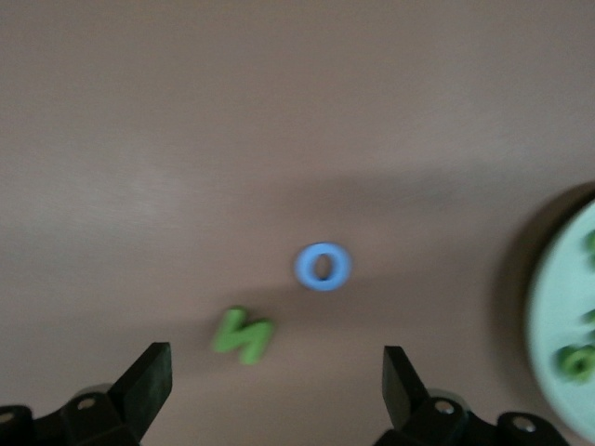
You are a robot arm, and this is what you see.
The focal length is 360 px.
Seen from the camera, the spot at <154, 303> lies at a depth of 24.3 cm.
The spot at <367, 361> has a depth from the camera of 26.0 cm.
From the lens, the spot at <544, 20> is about 25.5 cm away.
